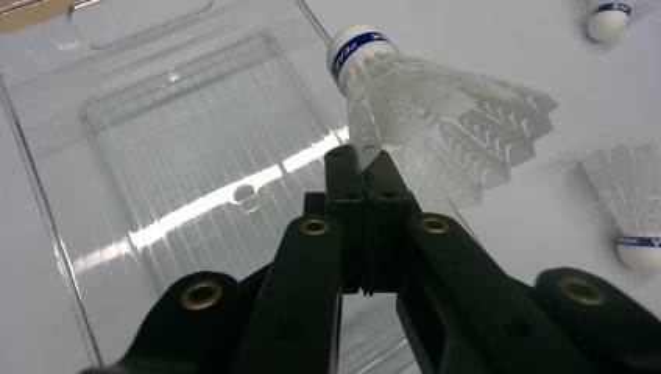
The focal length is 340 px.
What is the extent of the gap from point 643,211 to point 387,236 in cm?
21.5

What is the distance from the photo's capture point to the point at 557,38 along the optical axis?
0.295 metres

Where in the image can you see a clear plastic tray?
(180, 133)

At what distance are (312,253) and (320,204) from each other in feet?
0.092

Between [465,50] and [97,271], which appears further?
[465,50]

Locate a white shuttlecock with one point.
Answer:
(424, 109)

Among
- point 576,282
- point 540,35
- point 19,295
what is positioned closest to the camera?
point 576,282

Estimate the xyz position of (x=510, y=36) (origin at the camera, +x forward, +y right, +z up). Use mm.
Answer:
(292, 156, 131)

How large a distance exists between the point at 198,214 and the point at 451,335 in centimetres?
19.4

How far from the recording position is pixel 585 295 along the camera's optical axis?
60 mm

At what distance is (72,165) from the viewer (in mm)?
228

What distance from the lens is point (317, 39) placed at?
0.907 ft

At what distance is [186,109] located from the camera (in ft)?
0.812

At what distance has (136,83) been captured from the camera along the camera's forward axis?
25.3 cm

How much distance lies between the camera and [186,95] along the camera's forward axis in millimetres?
252

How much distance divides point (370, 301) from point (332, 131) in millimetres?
120

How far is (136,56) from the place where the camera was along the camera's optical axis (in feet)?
0.859

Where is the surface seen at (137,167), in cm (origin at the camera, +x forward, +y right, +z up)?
(23.0, -13.2, 1.4)
